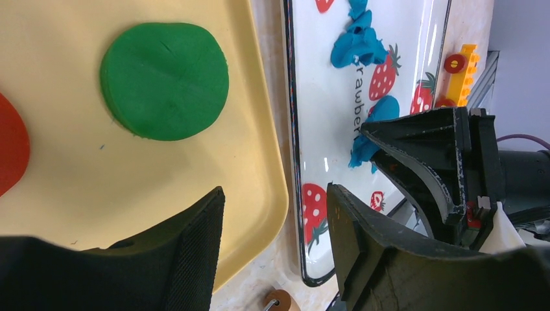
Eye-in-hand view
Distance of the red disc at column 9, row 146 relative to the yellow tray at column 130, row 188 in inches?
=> 2.0
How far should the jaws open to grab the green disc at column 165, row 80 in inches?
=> 2.5
